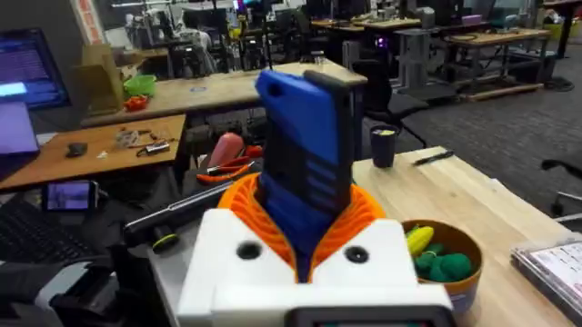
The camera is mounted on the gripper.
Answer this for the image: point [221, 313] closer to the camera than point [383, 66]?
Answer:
yes
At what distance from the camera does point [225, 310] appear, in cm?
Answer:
I'd estimate 7.0cm.
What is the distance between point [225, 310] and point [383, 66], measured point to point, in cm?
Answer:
I'd say 227.9cm.
